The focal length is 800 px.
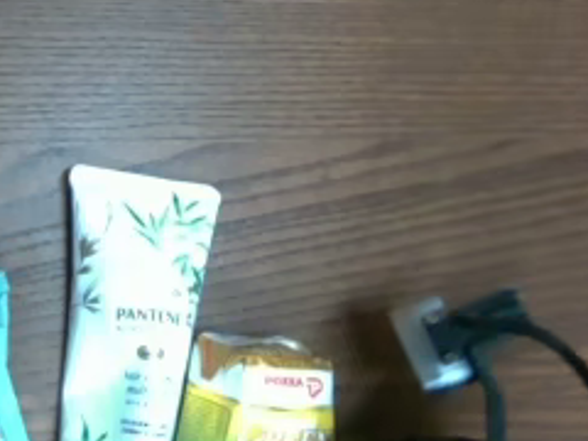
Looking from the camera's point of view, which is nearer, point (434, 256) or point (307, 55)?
point (307, 55)

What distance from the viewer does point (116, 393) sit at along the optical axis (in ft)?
1.139

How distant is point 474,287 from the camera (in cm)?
46.8

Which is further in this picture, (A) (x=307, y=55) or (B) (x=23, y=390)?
(A) (x=307, y=55)

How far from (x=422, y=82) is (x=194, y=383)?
0.684 ft

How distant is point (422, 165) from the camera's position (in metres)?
0.456

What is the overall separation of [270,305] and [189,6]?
15.8 cm

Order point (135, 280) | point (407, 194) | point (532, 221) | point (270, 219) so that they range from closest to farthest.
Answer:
1. point (135, 280)
2. point (270, 219)
3. point (407, 194)
4. point (532, 221)

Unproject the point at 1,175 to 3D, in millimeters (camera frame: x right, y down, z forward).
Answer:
(-138, -22, 359)

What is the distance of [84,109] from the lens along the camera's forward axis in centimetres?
37.7

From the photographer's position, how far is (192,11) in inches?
15.84

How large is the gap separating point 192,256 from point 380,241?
0.114 m

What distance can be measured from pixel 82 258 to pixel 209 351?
74 millimetres

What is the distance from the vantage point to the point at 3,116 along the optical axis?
0.360 m

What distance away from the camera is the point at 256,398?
1.185 ft

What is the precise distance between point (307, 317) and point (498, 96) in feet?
0.548

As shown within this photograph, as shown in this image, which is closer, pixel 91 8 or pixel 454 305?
pixel 91 8

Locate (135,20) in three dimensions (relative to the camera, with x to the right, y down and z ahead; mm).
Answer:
(-78, -100, 390)

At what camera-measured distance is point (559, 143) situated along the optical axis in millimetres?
494

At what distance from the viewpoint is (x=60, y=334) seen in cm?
36.9

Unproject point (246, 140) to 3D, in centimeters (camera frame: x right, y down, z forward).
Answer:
(-2.6, -4.1, 41.3)

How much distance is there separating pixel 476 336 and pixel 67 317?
0.184 metres

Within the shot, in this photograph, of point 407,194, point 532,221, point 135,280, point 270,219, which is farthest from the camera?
point 532,221
